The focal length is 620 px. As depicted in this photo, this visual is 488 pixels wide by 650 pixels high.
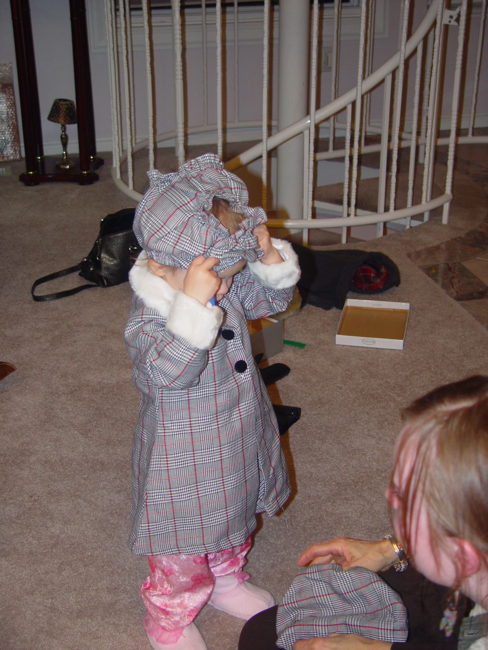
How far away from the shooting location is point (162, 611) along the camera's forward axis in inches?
41.7

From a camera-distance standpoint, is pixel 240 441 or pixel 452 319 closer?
pixel 240 441

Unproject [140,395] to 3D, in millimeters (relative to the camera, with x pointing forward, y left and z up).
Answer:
(1614, 272, -185)

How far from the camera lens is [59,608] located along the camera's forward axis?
1.13 metres

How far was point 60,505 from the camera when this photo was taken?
4.41ft

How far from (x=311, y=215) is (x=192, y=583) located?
2.23 m

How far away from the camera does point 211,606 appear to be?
1.15 m

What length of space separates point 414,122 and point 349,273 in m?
0.86

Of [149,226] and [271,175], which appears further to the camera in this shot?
[271,175]

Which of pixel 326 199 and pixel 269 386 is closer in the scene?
pixel 269 386

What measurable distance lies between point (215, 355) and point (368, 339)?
99cm

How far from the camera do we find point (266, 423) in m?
1.08

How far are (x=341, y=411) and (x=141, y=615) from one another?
73 cm

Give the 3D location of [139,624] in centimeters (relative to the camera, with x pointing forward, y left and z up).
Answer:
(111, 19, -54)

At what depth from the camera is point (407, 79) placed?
3947 millimetres

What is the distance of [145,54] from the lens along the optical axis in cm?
361

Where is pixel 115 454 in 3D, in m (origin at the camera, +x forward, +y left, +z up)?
(1.48, 0.31, -0.31)

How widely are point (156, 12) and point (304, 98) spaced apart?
1.54 m

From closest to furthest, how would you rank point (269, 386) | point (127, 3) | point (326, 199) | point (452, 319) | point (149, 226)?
1. point (149, 226)
2. point (269, 386)
3. point (452, 319)
4. point (127, 3)
5. point (326, 199)

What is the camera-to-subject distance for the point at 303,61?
2541mm

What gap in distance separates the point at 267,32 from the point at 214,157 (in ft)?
4.84

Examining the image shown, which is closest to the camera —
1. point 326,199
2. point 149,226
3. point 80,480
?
point 149,226

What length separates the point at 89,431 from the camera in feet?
5.09
